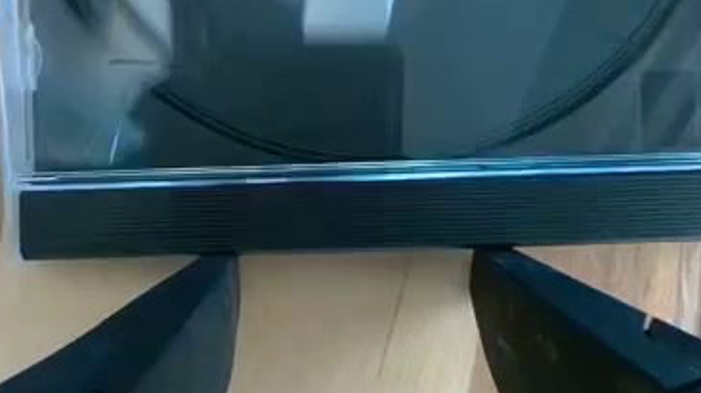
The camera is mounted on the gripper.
What is the depth value of the spot at x=346, y=262? Answer: 11.2 centimeters
Estimate the distance between the camera and the spot at x=161, y=203. Answer: 10.3 centimeters
How far from the spot at x=298, y=310 is the spot at x=148, y=330? Answer: 4.3 centimeters
Quick one: depth of the spot at x=581, y=25? Answer: 11.3 centimeters
From this vantage point, how far off is the spot at x=698, y=115? Answer: 11.5 centimeters
What distance separates the spot at x=298, y=310 from the camera? Answer: 11.2 centimeters
